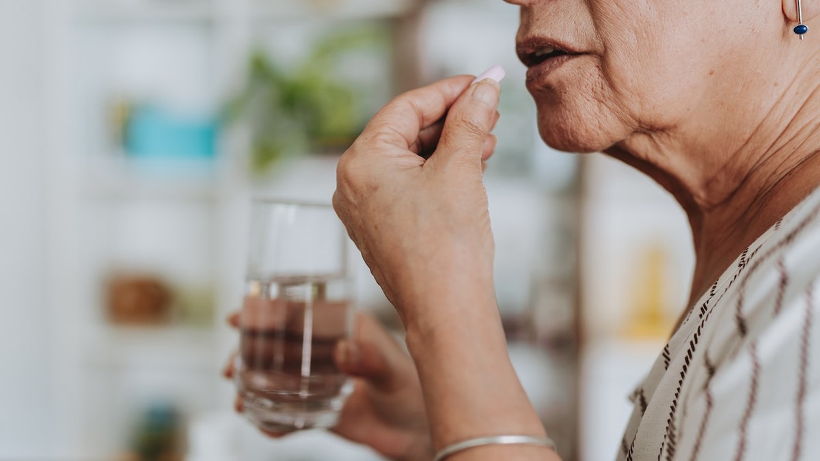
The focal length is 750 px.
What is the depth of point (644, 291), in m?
2.291
